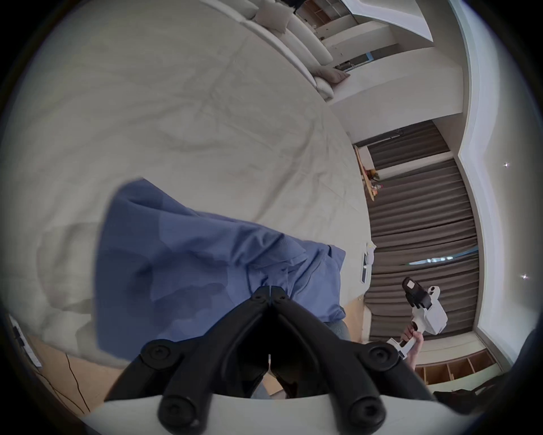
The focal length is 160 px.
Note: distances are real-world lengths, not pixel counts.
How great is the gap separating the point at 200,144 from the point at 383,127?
96.08 inches

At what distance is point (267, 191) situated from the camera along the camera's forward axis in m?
0.23

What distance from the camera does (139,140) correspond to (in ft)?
0.36

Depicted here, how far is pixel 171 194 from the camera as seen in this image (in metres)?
0.13

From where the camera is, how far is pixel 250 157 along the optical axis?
221mm

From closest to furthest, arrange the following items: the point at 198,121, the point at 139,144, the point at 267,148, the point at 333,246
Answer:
the point at 139,144 < the point at 198,121 < the point at 267,148 < the point at 333,246

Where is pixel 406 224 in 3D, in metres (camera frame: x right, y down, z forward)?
(2.510, 0.111, 2.310)

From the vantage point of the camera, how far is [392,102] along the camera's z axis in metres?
1.20

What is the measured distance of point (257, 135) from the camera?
241 mm

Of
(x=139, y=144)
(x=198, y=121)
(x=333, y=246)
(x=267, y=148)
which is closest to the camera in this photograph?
(x=139, y=144)

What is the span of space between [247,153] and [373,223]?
3297 millimetres

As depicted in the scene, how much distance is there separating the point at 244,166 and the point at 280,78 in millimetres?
416

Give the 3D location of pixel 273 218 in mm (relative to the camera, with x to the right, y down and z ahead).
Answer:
(3, 0, 236)

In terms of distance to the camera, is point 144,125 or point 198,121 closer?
point 144,125

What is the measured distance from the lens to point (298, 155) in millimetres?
332

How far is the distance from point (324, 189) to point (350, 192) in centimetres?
29.1

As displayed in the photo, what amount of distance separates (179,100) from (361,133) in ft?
7.82

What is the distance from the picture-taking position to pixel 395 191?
2581 mm

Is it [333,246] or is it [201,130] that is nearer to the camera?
[201,130]

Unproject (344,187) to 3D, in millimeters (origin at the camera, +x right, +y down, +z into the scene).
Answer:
(273, -115, 561)

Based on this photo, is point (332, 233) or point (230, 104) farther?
point (332, 233)

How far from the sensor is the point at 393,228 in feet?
8.16

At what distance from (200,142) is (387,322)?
352.4cm
